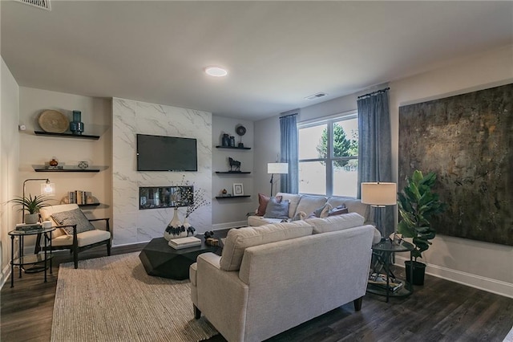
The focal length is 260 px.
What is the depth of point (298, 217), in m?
3.637
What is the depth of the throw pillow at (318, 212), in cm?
403.1
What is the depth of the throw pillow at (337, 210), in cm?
380.2
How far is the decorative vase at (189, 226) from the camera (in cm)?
376.6
